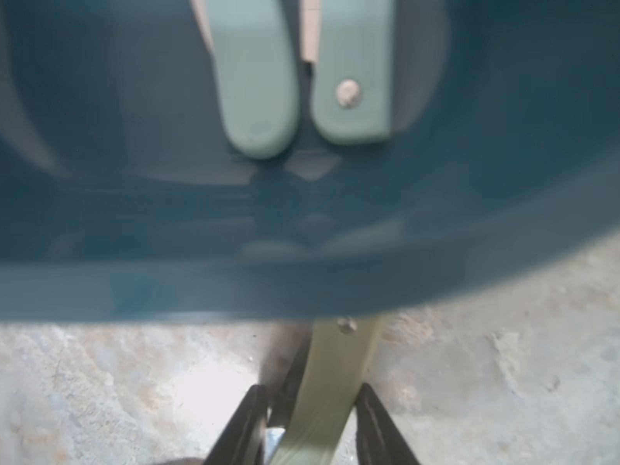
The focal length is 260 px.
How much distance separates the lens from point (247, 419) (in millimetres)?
72

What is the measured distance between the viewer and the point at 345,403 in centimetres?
8.5

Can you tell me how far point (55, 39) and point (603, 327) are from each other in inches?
7.81

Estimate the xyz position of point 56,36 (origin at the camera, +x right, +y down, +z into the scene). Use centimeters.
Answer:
(-7.9, -5.7, 8.3)

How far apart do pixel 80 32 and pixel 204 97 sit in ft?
0.135

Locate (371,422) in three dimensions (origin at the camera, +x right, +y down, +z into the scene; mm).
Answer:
(17, 50, 71)

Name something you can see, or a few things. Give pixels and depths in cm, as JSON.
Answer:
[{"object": "olive-green knife", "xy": [335, 381], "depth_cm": 8.4}]

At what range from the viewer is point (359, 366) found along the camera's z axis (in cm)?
8.3

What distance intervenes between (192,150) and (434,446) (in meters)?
0.133

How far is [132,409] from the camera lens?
0.102 meters

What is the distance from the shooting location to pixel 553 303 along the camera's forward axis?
8.8 cm

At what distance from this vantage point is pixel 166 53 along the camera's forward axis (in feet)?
0.271

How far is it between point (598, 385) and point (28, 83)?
0.700 feet

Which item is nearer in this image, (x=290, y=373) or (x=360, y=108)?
(x=360, y=108)

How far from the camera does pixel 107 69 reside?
0.084 m

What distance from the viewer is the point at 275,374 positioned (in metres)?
0.096
